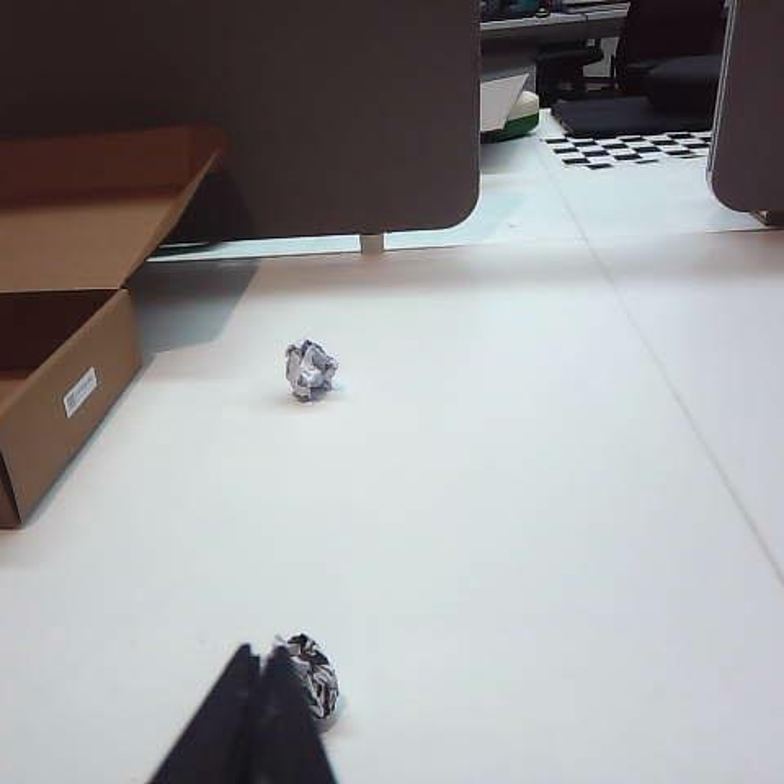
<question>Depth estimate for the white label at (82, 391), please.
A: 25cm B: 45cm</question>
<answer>B</answer>
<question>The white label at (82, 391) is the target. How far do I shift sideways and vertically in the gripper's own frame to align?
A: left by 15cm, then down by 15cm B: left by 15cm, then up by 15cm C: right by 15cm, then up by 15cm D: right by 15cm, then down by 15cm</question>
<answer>A</answer>
